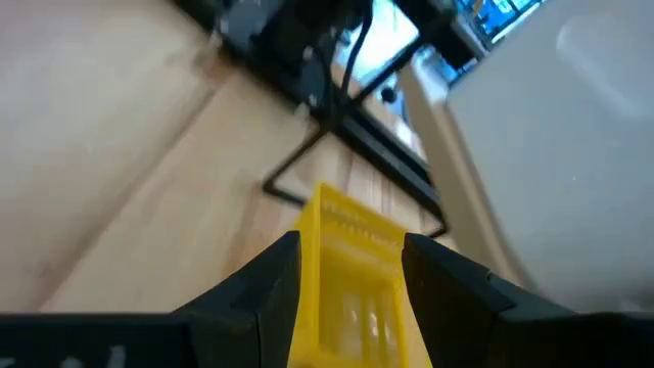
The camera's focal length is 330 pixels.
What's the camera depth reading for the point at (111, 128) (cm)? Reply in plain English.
Around 20.6 cm.
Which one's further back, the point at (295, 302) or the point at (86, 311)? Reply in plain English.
Farther: the point at (86, 311)
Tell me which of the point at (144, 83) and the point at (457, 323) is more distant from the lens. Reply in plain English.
The point at (144, 83), it's more distant.
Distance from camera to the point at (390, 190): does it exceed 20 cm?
Yes.
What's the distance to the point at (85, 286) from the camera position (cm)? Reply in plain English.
Maybe 15.5 cm.
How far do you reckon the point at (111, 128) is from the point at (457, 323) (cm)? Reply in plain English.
I get 22.0 cm.
